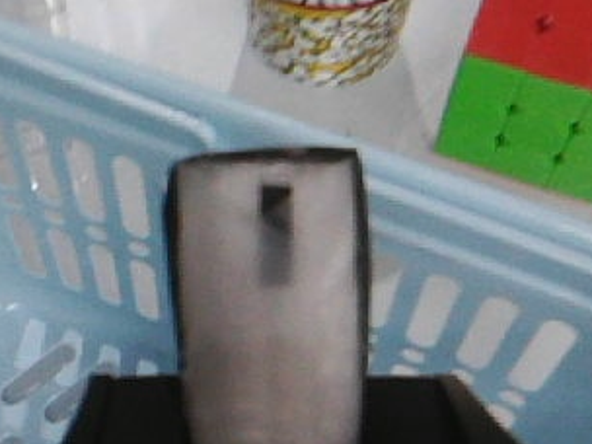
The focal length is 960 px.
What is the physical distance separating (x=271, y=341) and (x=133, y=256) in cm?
29.1

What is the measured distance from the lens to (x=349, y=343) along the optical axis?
0.099 metres

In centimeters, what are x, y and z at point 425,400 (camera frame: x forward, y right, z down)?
(11.1, 1.5, 2.0)

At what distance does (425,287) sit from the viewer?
0.317 metres

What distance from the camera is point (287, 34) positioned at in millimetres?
492

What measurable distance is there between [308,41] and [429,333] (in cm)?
20.3

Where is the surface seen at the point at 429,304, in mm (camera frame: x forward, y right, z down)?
(325, 45, 28)

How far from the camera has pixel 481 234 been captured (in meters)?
0.286

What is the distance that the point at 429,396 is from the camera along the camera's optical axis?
11.2cm

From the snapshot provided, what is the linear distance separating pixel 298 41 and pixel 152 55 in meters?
0.092

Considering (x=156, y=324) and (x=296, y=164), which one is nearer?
(x=296, y=164)

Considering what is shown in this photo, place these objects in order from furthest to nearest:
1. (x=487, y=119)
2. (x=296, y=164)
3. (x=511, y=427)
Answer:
1. (x=487, y=119)
2. (x=511, y=427)
3. (x=296, y=164)

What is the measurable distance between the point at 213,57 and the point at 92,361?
0.618 feet

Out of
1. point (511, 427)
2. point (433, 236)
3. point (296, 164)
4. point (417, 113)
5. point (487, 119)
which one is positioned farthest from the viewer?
point (417, 113)

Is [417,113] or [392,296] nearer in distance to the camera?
[392,296]

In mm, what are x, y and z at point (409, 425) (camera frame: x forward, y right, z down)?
(106, 12, 22)

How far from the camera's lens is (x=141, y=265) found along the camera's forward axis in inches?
15.26

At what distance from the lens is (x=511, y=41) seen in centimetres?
43.3

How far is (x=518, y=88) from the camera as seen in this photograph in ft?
1.428

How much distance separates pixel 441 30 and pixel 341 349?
1.563 ft

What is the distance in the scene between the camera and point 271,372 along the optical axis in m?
0.099

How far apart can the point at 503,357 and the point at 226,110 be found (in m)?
0.128

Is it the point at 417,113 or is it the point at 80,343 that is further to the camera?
the point at 417,113
